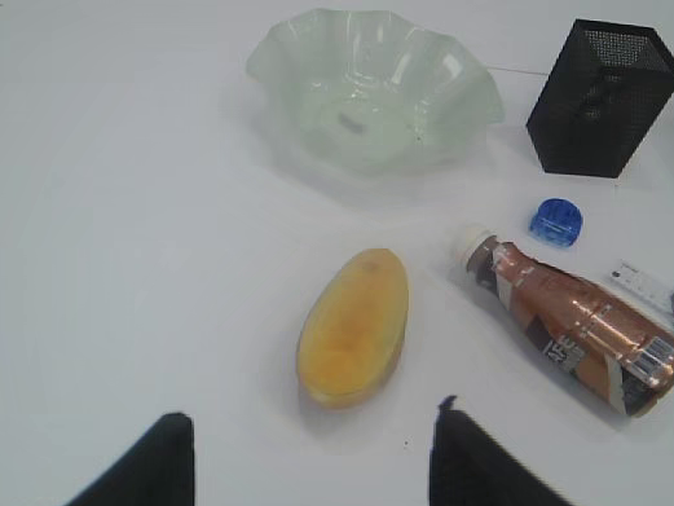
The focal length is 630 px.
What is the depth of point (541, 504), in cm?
8.6
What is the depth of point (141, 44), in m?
0.62
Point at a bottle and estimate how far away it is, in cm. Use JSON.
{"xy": [594, 337], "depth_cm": 40.0}
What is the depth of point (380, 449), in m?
0.39
